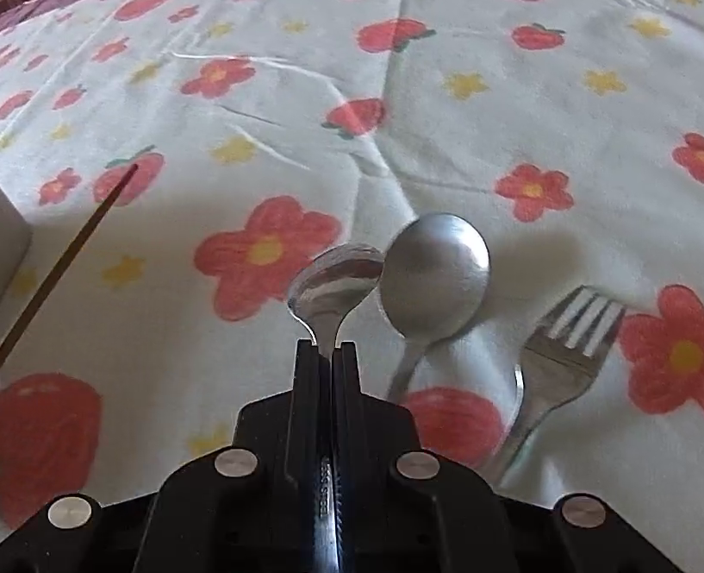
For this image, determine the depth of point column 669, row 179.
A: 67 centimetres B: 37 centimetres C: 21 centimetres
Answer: C
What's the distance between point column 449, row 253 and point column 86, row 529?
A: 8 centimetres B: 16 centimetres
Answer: B
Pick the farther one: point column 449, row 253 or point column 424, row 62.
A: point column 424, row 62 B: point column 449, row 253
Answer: A
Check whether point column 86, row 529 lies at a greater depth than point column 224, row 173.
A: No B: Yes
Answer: A
